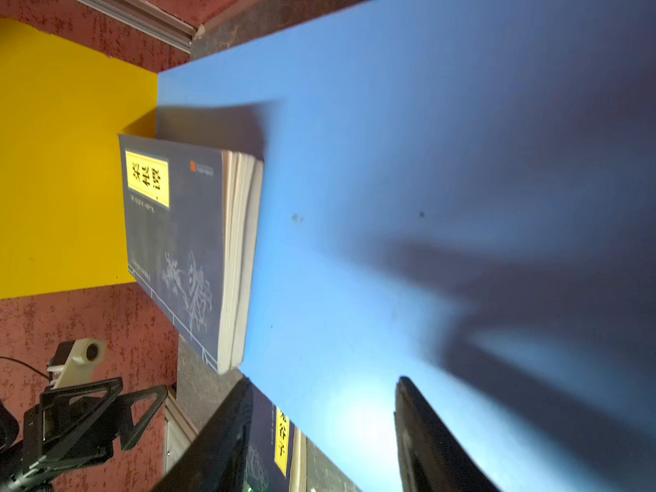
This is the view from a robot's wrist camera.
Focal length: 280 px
Give me the range from the camera to point 353,81.
a: 328 millimetres
b: 120 millimetres
c: 198 millimetres
d: 72 millimetres

b: 120 millimetres

farther from camera: point 1,358 or point 462,454?
a: point 462,454
b: point 1,358

b: point 1,358

Distance of point 440,168 from the lens?
a: 21 millimetres
b: 100 millimetres
c: 10 millimetres
d: 46 millimetres

b: 100 millimetres

distance from camera to point 384,351?
a: 175 millimetres
b: 83 millimetres
c: 120 millimetres

c: 120 millimetres

Which one is more in the foreground, point 34,107 or point 300,399?
a: point 34,107
b: point 300,399

b: point 300,399

What's the 3D distance point 34,107 to point 384,351?
a: 196 millimetres
b: 125 millimetres
c: 80 millimetres
d: 306 millimetres

d: 306 millimetres

